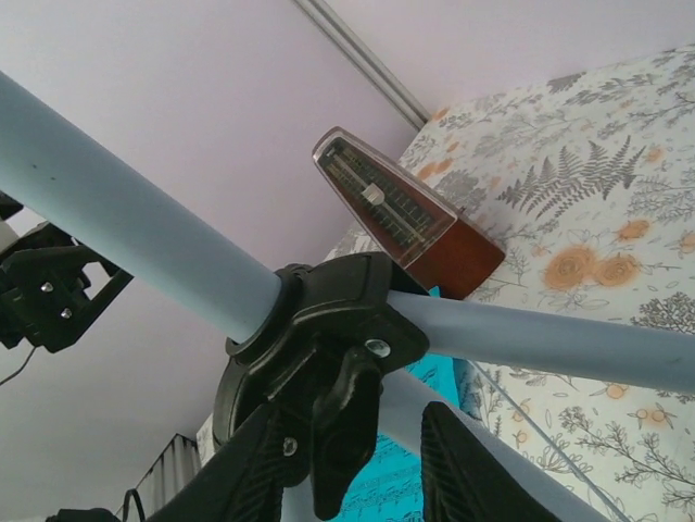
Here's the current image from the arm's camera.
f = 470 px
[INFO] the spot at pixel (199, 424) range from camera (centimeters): 83
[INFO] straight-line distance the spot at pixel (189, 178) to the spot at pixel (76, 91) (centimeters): 20
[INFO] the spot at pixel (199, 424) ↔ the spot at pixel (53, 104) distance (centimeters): 57
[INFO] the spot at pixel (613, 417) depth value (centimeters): 29
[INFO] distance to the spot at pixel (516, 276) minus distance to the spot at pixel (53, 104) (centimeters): -24
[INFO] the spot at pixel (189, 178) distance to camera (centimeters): 76
